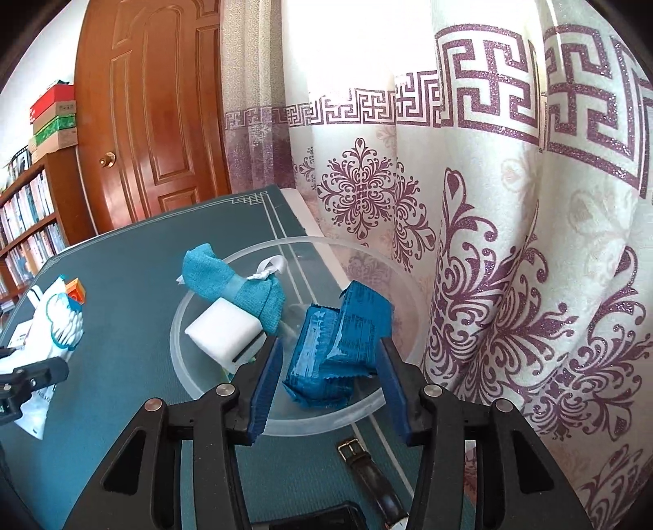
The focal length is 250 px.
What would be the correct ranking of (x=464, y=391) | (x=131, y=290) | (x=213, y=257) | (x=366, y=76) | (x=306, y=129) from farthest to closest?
1. (x=306, y=129)
2. (x=131, y=290)
3. (x=366, y=76)
4. (x=213, y=257)
5. (x=464, y=391)

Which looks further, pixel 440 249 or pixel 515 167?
pixel 440 249

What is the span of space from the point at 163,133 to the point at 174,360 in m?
1.04

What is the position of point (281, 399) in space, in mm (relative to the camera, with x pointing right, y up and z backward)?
(-34, -101, -169)

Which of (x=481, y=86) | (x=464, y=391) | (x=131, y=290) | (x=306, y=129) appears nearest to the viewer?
(x=481, y=86)

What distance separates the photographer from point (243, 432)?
0.193ft

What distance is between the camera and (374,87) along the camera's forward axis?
0.26 metres

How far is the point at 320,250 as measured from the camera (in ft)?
1.04

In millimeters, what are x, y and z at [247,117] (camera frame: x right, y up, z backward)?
(-192, 363, -517)

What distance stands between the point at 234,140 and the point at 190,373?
1.909 feet

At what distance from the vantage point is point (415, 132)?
178mm

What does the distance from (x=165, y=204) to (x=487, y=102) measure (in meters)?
1.18

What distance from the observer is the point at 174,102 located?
0.73 m

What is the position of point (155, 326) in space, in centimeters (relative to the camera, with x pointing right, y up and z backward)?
(-19.5, -6.7, -23.2)

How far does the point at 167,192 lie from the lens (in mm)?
909

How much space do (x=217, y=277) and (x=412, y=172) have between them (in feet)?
0.64

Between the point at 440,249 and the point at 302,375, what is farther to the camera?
the point at 302,375

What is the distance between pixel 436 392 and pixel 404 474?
0.346 feet

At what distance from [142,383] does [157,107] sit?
1.07 metres

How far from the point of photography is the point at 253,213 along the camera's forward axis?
0.46 m

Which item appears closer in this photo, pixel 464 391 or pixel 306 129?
pixel 464 391

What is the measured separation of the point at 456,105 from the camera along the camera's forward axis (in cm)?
7.8

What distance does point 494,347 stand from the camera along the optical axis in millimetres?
96
